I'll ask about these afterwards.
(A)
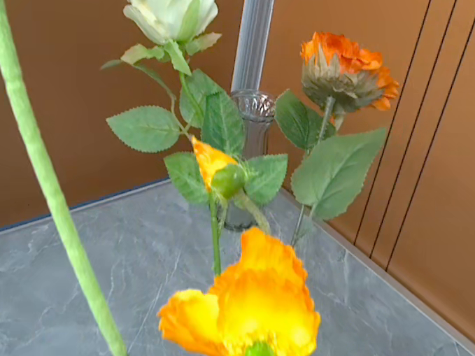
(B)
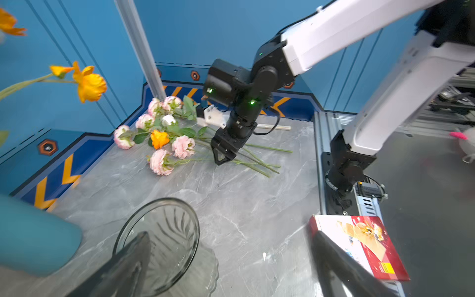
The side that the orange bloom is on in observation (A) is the right.
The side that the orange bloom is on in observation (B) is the left.
